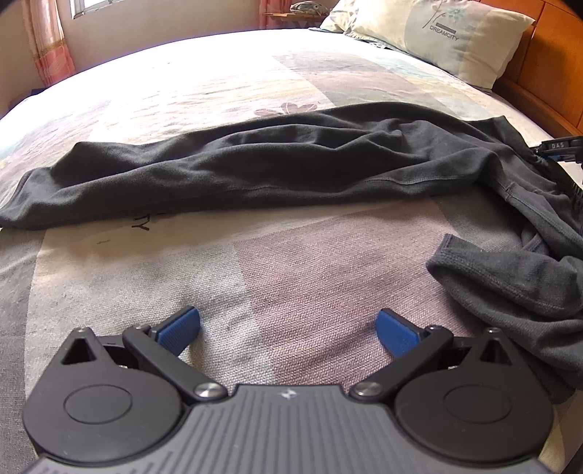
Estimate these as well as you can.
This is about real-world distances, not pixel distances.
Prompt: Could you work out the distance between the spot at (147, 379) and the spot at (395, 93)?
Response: Roughly 49.5 cm.

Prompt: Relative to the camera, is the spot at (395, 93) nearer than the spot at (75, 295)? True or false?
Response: False.

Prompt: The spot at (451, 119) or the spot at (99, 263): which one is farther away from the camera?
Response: The spot at (451, 119).

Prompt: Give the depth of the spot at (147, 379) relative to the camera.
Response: Roughly 6.1 cm.

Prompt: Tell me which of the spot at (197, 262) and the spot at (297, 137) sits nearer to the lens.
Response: The spot at (197, 262).

